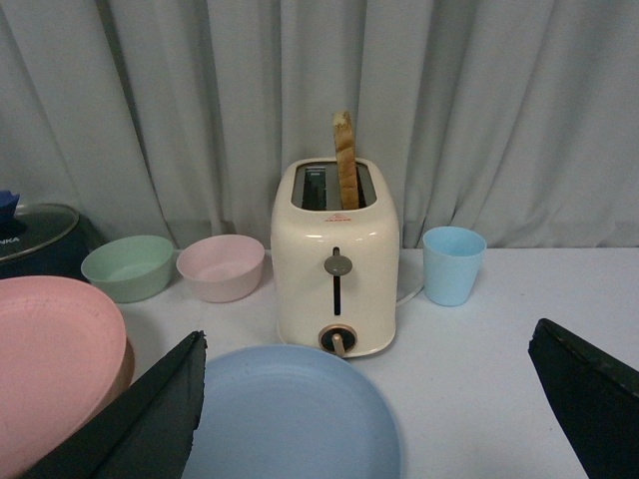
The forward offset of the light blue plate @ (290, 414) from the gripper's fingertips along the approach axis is 16.5 centimetres.
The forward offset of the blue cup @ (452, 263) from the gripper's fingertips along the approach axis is 32.0 centimetres.
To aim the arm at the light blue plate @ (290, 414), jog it 3.6 centimetres to the left and 25.3 centimetres down.
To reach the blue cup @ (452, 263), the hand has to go right.
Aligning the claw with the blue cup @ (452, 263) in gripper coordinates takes 14.8 centimetres to the right and 18.6 centimetres down.
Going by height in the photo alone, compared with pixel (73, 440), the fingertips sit higher.
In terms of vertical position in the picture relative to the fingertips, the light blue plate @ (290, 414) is further down.
